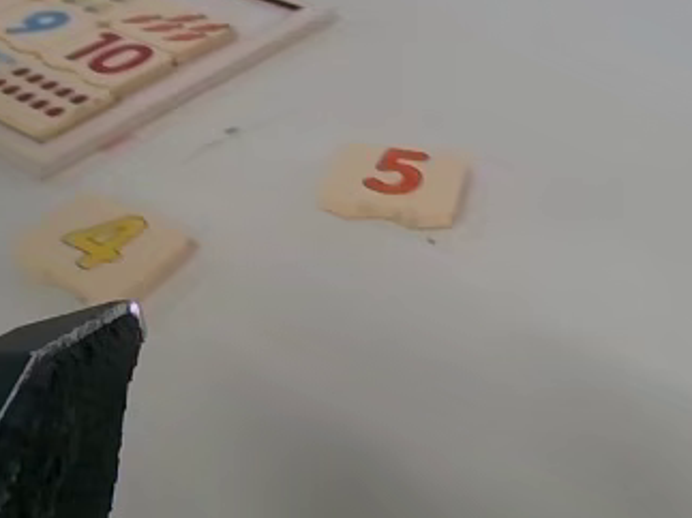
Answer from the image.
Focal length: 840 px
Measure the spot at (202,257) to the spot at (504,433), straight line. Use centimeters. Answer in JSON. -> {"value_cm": 8.6}
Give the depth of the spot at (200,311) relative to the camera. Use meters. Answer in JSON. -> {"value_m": 0.183}
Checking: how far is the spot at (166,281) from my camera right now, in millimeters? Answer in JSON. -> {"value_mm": 191}
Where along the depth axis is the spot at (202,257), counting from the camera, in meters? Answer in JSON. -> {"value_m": 0.199}
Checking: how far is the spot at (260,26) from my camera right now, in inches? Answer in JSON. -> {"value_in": 11.7}
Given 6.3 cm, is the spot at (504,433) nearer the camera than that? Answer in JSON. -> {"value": false}
